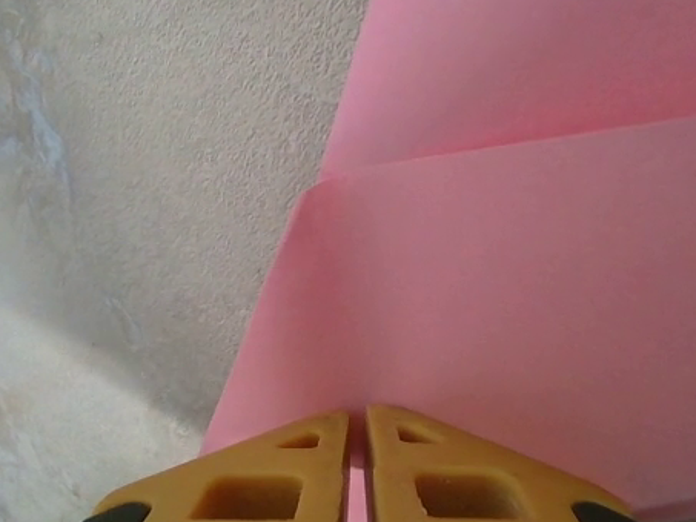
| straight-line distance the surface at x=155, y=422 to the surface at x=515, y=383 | 102 millimeters. |
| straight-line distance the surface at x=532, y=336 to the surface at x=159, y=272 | 77 millimeters. |
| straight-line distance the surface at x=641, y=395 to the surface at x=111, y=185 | 100 millimeters. |
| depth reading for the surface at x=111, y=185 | 119 millimeters. |
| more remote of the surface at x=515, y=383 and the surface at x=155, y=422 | The surface at x=155, y=422. |
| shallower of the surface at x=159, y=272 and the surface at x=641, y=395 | The surface at x=641, y=395. |
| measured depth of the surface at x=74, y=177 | 128 millimeters. |
